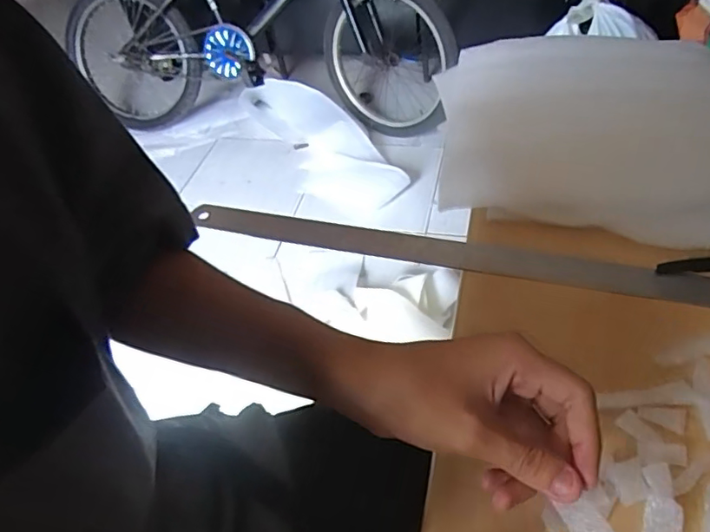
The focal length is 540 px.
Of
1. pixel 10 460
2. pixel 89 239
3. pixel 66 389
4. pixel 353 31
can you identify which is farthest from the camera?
pixel 353 31

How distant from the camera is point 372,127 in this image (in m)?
1.861

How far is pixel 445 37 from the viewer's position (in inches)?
59.23

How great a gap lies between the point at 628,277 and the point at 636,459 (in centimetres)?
14.7

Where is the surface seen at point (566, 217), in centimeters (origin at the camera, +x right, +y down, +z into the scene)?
(17.6, -4.0, 42.8)

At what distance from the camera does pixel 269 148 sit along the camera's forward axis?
1894 mm

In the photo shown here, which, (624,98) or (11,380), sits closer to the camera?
(11,380)

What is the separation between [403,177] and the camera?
1.600 metres

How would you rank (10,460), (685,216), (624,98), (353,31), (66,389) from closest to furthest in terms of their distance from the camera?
(10,460) < (66,389) < (685,216) < (624,98) < (353,31)

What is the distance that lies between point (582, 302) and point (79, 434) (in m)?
0.325

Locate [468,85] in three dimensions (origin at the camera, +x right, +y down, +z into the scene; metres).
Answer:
(0.126, -0.200, 0.574)

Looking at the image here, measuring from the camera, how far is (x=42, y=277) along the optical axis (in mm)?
275

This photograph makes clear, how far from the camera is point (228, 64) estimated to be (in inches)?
68.06

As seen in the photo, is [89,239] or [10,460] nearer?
[10,460]

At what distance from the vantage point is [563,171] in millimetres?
443

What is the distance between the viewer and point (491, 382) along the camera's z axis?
266mm

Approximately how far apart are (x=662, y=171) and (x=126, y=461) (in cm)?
42.6

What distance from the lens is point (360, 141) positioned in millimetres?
1791

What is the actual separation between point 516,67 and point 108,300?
46.1 centimetres

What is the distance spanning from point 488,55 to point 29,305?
0.512 m

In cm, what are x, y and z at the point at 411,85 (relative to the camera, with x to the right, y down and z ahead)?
(19.1, -59.4, 172.9)

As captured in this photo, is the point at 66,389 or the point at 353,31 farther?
the point at 353,31

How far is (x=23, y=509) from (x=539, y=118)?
0.466m
